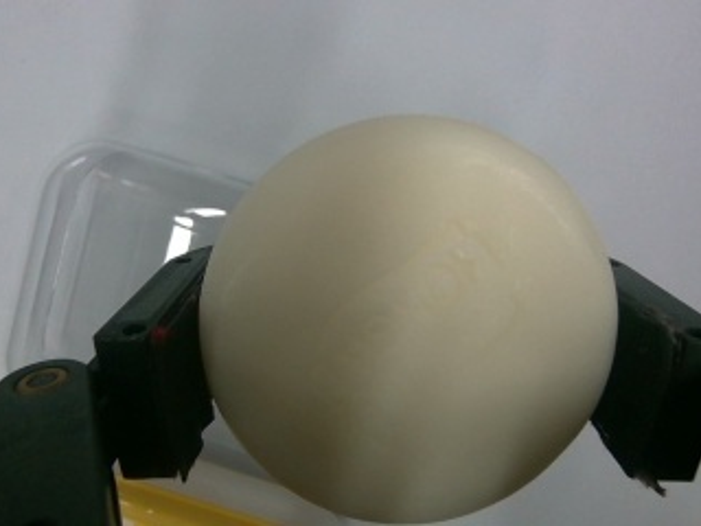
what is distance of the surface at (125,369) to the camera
2.6 inches

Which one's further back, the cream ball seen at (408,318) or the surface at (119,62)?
the surface at (119,62)

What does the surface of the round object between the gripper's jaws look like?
Smooth, with faint raised marks

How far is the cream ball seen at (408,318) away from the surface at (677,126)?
5.5 inches

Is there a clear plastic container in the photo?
Yes, a clear plastic container is partly visible on the left.

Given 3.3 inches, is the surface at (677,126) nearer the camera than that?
no

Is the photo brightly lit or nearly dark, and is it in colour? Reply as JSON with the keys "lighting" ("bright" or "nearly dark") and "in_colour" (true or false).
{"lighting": "bright", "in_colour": true}

